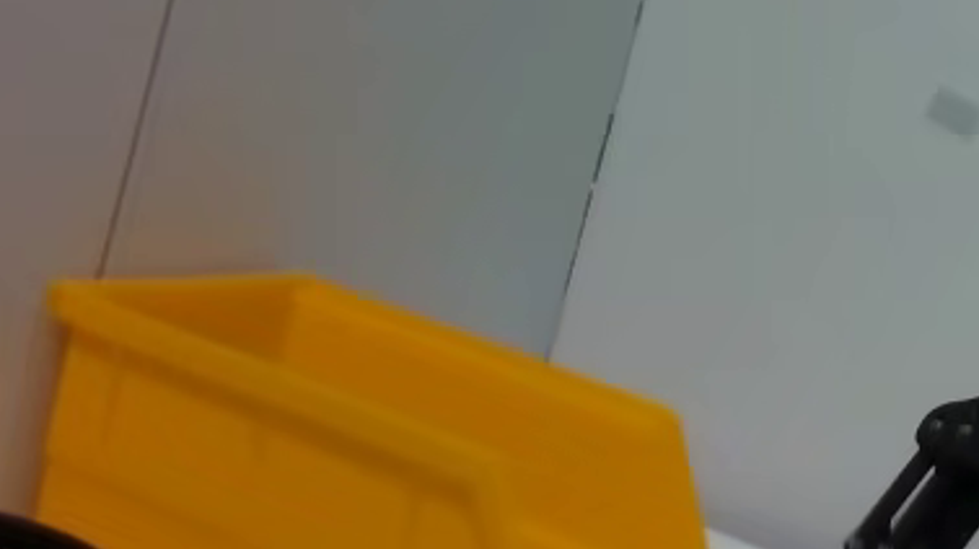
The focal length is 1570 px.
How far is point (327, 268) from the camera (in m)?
0.699
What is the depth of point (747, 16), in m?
0.923
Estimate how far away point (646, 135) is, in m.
0.940
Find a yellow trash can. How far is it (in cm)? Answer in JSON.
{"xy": [363, 508], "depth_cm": 49.2}
